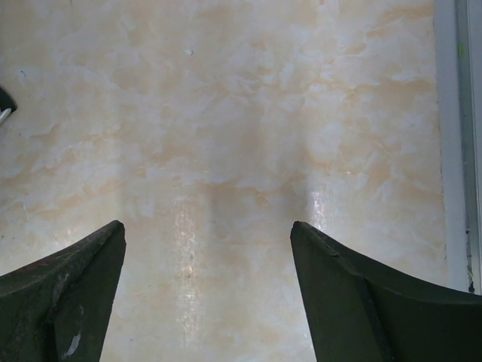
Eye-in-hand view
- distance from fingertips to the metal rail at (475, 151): 191 mm
